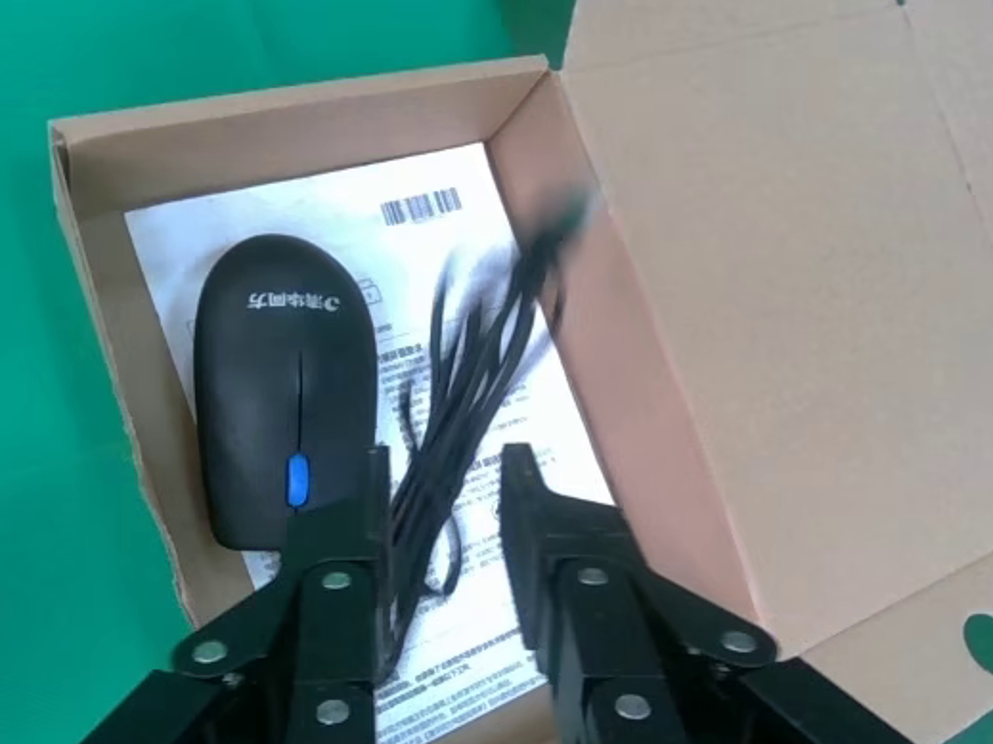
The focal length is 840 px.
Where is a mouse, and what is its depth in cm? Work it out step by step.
Location: (286, 389)
Edge pixels: (196, 393), (377, 393)
Span in pixels = 377 - 196 = 181 px
Physical span ≈ 5.9 cm
Distance from the camera = focal length * physical span / span in pixels = 840 * 5.9 / 181 = 27.4 cm
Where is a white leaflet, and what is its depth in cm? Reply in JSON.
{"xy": [425, 228], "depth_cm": 31.8}
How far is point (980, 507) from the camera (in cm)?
32.0
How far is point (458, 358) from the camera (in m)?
0.31
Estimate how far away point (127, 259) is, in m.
0.28
